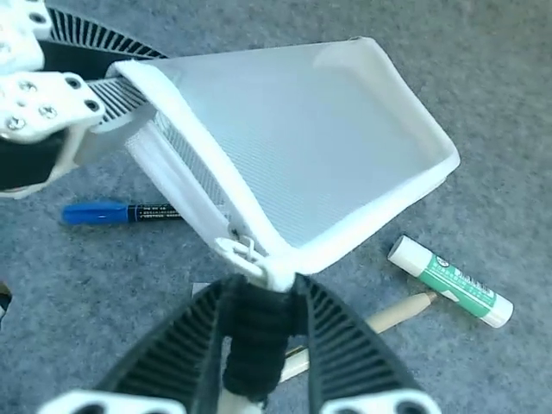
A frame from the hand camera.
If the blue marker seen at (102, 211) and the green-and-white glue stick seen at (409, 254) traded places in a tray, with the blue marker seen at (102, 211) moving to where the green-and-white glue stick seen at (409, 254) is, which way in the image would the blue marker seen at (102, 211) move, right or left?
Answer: right
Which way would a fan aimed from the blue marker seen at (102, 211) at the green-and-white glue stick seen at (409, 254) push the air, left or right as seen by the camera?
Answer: right
